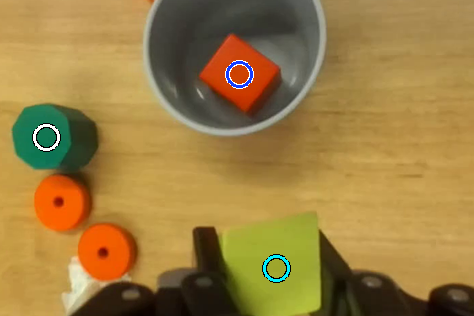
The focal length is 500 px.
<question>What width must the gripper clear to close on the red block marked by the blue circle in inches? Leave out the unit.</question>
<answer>1.4</answer>
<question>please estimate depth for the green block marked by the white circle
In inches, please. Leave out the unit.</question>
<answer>11.2</answer>
